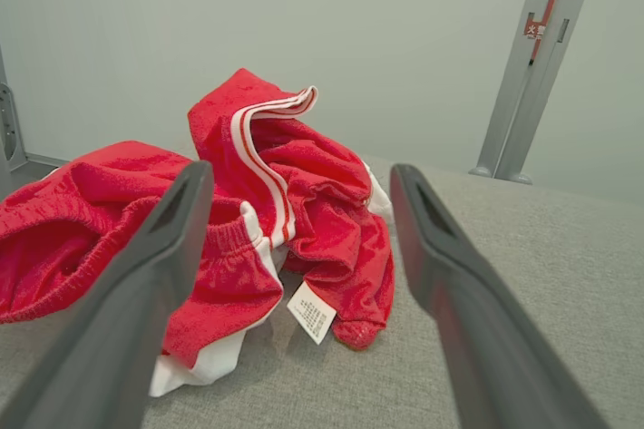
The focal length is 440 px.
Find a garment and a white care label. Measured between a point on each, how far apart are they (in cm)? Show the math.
Garment: pixel (284, 169), depth ≈ 28.5 cm
White care label: pixel (312, 311), depth ≈ 24.9 cm
Offset across the image ≈ 8.1 cm
Depth offset = 28.5 − 24.9 = 3.6 cm
Distance = √(offset across the image² + depth offset²) = √(8.1² + 3.6²) = 8.9 cm
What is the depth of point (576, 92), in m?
0.679
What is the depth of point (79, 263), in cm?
24.5
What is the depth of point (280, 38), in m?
0.762
